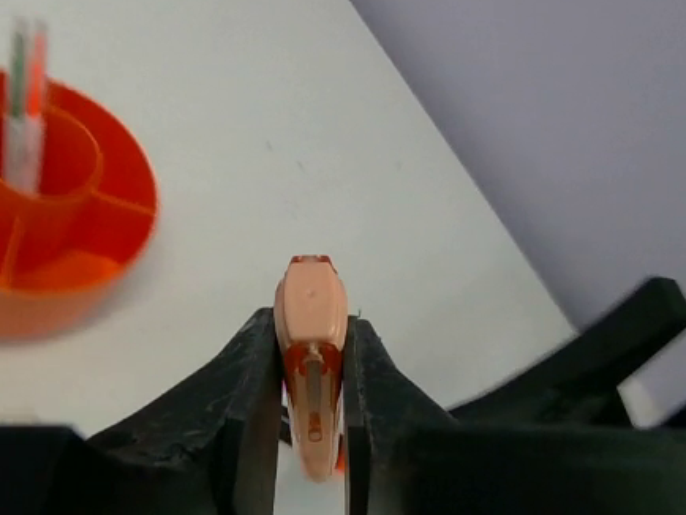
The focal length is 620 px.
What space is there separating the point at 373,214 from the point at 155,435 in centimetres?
59.2

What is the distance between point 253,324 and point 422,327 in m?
0.506

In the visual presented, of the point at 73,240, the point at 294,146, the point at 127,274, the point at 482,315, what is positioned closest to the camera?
the point at 73,240

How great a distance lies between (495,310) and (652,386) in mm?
267

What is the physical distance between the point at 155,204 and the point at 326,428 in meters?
0.284

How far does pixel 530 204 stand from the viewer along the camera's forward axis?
32.36 inches

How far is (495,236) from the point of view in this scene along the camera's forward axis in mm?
791

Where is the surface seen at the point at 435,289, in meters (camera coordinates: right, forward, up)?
(0.099, 0.667, -0.035)

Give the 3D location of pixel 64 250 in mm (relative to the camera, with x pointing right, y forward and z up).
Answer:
(-179, 395, 4)

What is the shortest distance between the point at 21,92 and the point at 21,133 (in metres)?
0.023

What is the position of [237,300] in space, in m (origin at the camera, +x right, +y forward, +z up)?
(-0.086, 0.505, -0.035)

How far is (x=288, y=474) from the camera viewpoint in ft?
1.515

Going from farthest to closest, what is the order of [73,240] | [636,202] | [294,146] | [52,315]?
1. [636,202]
2. [294,146]
3. [73,240]
4. [52,315]

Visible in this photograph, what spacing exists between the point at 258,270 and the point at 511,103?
439 mm

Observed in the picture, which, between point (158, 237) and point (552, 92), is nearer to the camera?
point (158, 237)

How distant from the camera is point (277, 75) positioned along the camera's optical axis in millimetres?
668

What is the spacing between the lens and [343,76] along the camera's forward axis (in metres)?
0.745

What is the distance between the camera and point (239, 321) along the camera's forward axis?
496 mm

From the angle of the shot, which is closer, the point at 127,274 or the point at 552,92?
the point at 127,274

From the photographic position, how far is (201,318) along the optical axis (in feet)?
1.566

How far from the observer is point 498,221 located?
0.809m

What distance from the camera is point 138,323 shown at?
443mm

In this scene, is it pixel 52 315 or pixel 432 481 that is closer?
pixel 432 481
